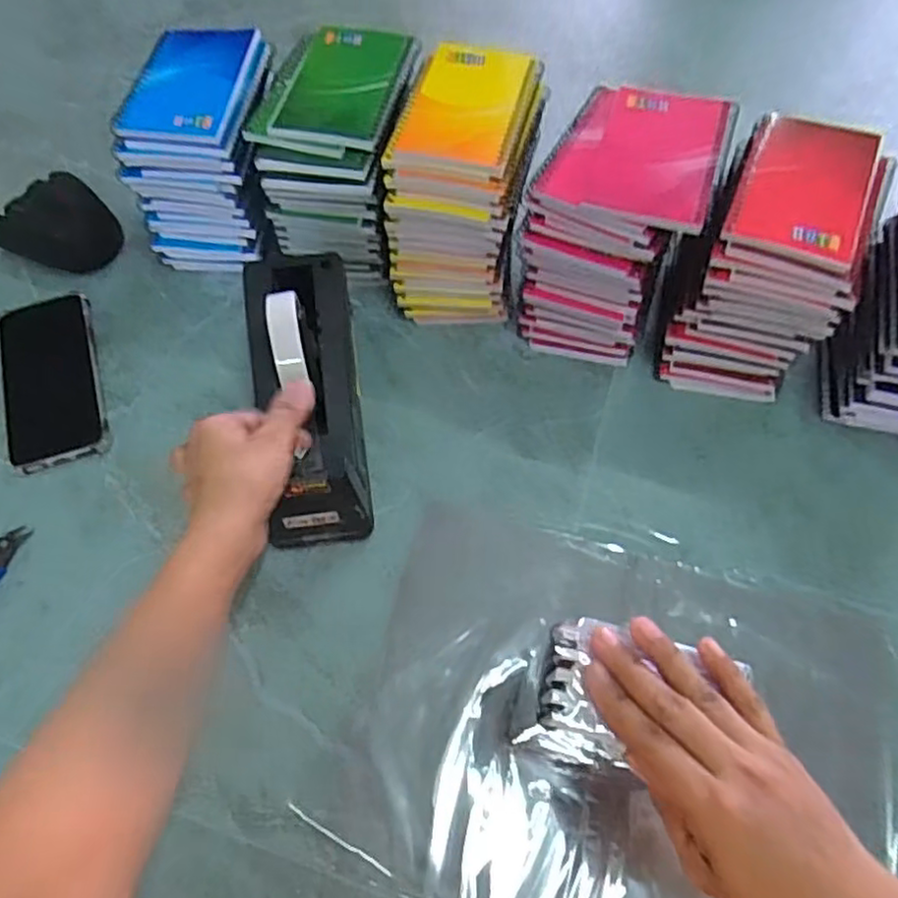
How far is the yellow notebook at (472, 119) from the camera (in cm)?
50.7
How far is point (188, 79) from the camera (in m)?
0.538
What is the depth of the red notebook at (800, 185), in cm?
45.8
